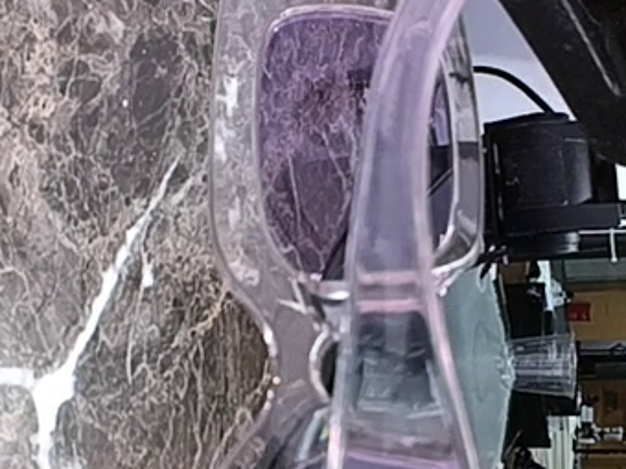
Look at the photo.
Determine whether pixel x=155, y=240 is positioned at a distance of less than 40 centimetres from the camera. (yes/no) Yes.
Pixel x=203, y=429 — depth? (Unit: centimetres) About 23.4 centimetres from the camera.
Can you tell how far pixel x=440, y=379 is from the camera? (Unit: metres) About 0.083 metres from the camera.
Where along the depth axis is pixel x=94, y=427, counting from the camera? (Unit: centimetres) Close to 18.4 centimetres.
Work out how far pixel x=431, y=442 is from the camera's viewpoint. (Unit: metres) The camera is 0.079 metres from pixel x=431, y=442.
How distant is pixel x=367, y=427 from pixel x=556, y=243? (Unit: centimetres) Just about 31.2 centimetres.
